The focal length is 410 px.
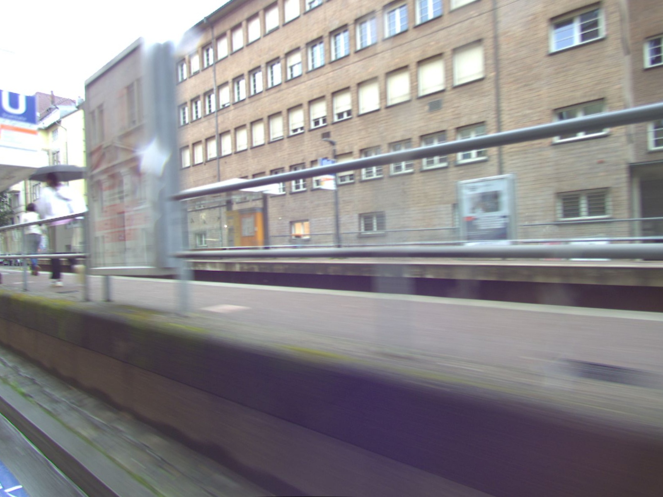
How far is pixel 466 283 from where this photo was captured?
33.9ft

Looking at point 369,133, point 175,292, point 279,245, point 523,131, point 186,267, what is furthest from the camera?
point 175,292

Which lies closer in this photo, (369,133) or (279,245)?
(369,133)

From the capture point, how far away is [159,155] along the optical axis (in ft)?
10.1

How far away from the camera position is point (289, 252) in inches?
85.0

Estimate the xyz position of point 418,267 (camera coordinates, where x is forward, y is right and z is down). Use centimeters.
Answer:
(1038, 212, 46)

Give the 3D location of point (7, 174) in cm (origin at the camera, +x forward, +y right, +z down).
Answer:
(1026, -843, -186)

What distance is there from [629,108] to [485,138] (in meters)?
0.43

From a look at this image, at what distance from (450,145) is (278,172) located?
102 centimetres

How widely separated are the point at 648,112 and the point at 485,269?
27.5 ft

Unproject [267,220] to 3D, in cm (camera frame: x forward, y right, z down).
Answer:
(244, -38, -17)

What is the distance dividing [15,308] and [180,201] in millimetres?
3382

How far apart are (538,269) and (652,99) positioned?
806 cm

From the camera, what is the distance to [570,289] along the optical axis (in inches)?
352

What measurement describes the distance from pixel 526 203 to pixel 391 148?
0.58 m

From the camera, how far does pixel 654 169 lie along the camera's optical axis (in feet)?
50.3

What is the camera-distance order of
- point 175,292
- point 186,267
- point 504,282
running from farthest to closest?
point 504,282, point 175,292, point 186,267

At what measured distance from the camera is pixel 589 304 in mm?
3150

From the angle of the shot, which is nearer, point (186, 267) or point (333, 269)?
point (186, 267)

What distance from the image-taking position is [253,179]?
2333 mm

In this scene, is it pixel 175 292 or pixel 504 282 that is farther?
pixel 504 282

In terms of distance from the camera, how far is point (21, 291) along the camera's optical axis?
5.38 metres

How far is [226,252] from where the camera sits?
2.55m
